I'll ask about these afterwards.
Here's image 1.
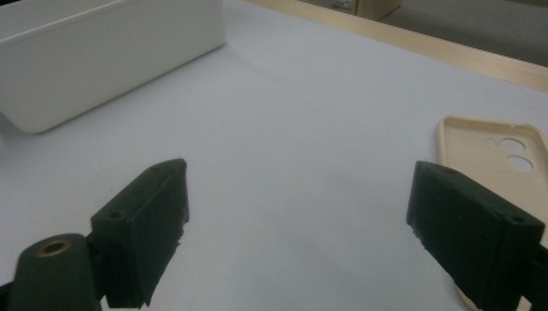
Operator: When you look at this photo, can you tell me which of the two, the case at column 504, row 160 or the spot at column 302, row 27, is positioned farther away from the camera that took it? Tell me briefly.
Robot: My answer is the spot at column 302, row 27.
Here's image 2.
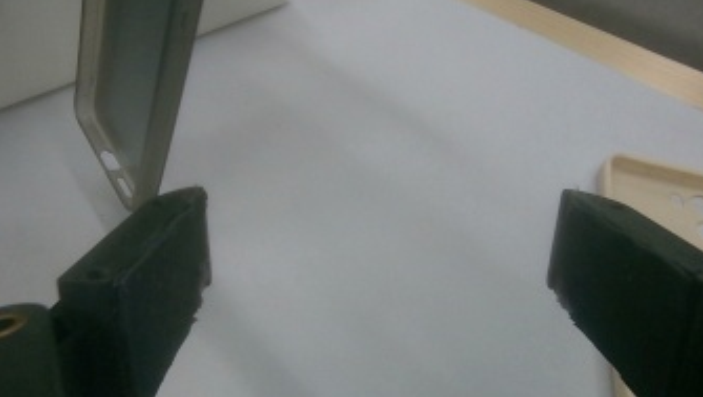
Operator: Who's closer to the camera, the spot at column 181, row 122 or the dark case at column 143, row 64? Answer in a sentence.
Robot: The nearer one is the dark case at column 143, row 64.
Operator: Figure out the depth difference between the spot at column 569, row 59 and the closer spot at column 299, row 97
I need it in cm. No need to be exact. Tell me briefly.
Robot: Estimated 5 cm.
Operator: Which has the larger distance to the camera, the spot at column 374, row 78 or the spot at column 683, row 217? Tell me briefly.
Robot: The spot at column 374, row 78 lies farther out.
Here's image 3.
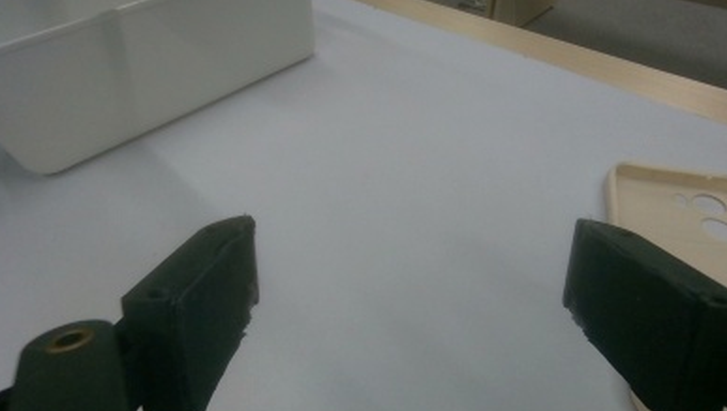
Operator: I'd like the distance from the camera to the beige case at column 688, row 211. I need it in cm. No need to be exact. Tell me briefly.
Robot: Around 24 cm.
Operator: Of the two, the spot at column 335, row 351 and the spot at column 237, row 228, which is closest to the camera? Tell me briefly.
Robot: The spot at column 237, row 228.
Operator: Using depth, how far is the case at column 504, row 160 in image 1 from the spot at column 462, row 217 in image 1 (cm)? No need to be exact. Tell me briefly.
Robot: About 21 cm apart.
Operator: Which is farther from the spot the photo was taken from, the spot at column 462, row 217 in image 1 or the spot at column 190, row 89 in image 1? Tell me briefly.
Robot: The spot at column 190, row 89 in image 1 is farther.
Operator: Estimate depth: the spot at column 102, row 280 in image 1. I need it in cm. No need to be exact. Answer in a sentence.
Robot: The camera is 6 cm from the spot at column 102, row 280 in image 1.
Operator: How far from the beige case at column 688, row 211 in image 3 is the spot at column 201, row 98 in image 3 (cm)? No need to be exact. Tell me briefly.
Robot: roughly 36 cm
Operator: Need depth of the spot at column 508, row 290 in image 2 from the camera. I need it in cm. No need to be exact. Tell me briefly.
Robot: I'd estimate 23 cm.
